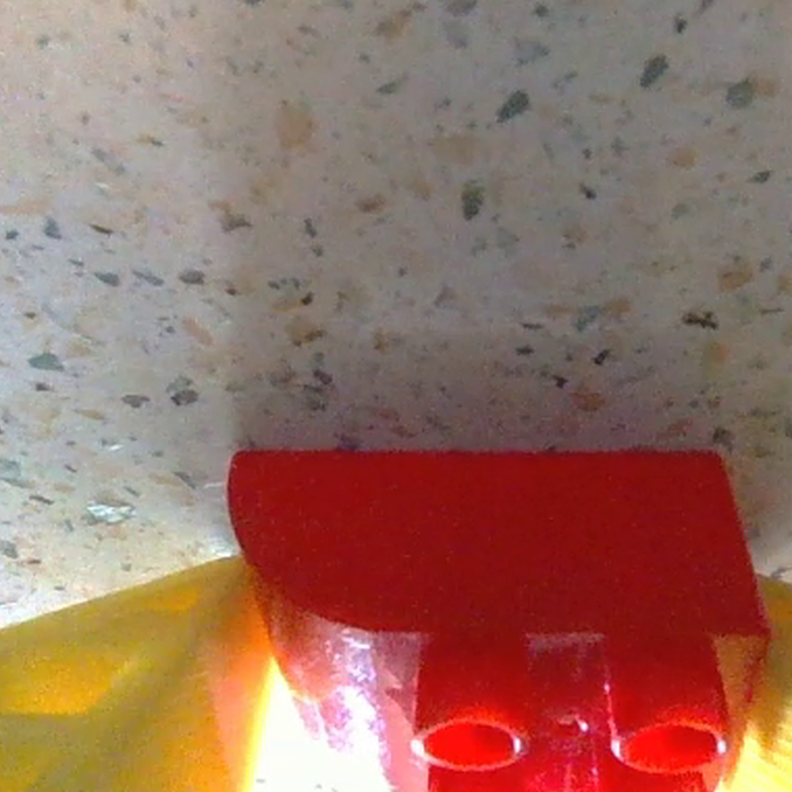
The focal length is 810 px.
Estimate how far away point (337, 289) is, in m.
0.068
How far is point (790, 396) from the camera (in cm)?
7.3
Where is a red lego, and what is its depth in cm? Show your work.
Position in the image: (502, 589)
Edges: (269, 628), (768, 628)
Size in pixels = 768 − 269 = 499 px
Real size ≈ 4.3 cm
Distance from the camera = focal length × real size ÷ size in pixels = 810 × 4.3 ÷ 499 = 7.0 cm
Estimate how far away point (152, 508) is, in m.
0.086
